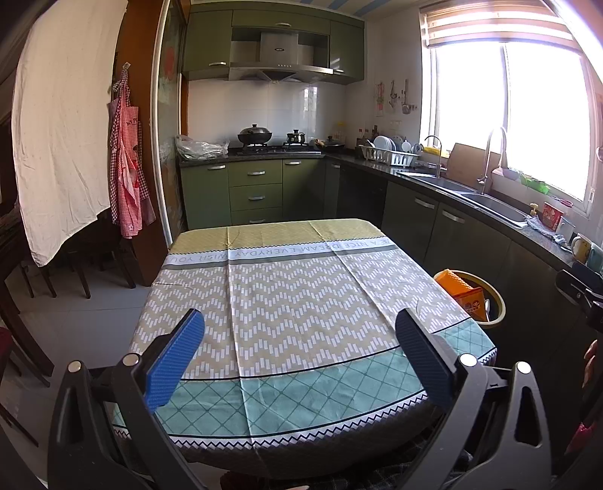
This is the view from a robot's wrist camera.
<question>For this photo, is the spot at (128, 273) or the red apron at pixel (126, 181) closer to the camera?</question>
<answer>The red apron at pixel (126, 181)</answer>
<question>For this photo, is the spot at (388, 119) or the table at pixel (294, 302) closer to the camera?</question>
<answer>The table at pixel (294, 302)</answer>
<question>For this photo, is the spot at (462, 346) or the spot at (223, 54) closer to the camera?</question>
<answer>The spot at (462, 346)</answer>
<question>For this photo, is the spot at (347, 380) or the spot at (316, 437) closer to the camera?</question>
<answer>The spot at (316, 437)</answer>
